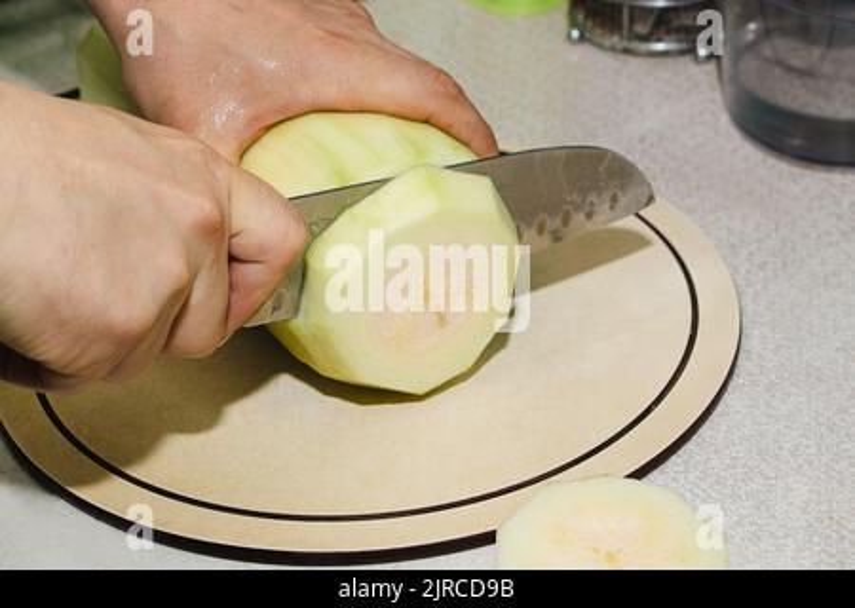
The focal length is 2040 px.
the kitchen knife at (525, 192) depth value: 81.9 centimetres
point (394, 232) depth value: 77.4 centimetres
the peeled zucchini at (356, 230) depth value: 77.6 centimetres
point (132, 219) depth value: 70.0 centimetres
